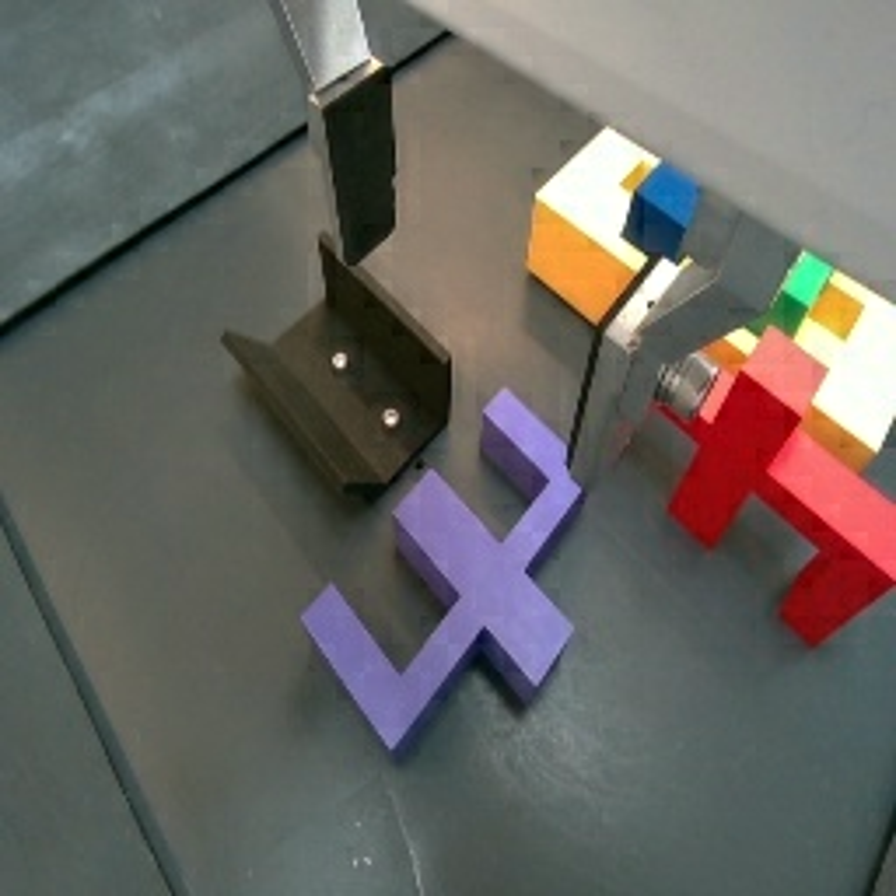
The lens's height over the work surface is 291mm.
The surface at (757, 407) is 90mm above the work surface.
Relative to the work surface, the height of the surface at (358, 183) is 197mm.
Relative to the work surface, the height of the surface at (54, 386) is 0mm.
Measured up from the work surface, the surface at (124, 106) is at 53mm.
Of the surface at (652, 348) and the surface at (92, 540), the surface at (92, 540) is lower.
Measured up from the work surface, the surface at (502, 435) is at 27mm.
